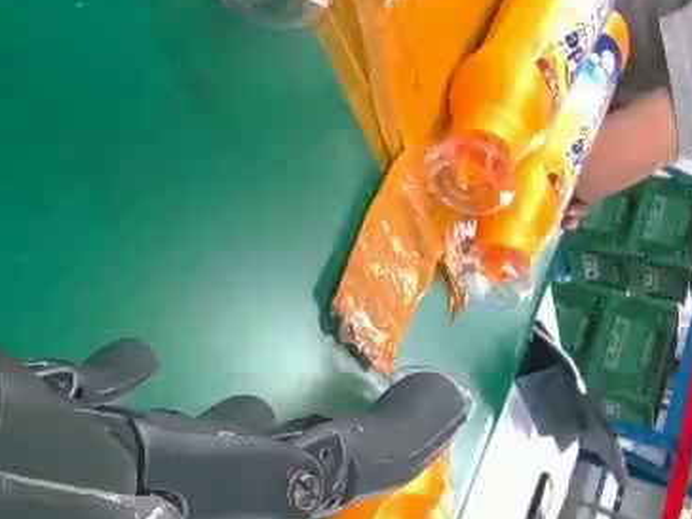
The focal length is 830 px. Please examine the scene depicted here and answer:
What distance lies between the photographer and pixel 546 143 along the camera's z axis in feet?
2.104

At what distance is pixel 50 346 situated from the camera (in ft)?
1.024

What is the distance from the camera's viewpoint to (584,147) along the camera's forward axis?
696 mm

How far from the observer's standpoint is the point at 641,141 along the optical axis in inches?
32.68
